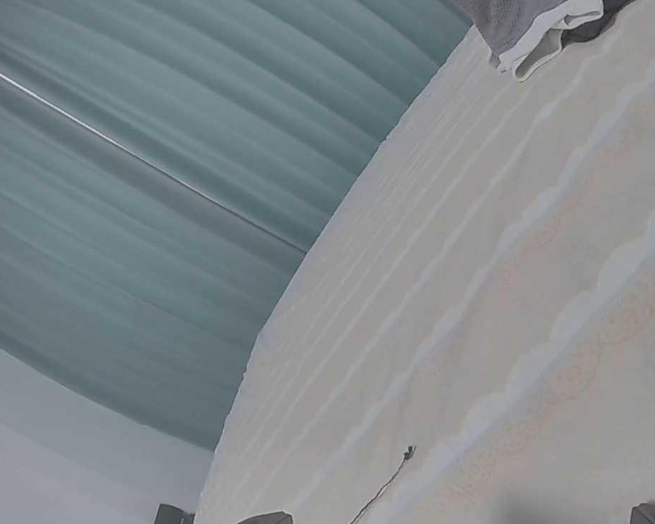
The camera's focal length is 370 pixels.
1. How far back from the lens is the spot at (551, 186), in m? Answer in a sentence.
The camera is 0.18 m from the spot at (551, 186).
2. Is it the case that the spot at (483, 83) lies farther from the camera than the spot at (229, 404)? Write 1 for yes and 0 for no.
0
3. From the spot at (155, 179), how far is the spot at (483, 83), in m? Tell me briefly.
Somewhere around 1.60 m.
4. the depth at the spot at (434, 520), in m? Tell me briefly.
Roughly 0.13 m from the viewpoint.
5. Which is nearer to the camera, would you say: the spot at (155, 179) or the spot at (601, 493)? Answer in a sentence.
The spot at (601, 493) is nearer the lens.
